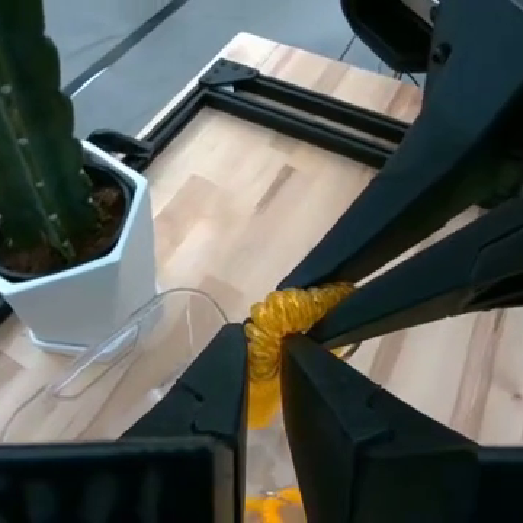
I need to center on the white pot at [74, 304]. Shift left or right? Left, no doubt.
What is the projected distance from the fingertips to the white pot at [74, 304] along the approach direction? About 211 mm.
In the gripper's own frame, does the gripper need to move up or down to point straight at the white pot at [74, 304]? Shift down.
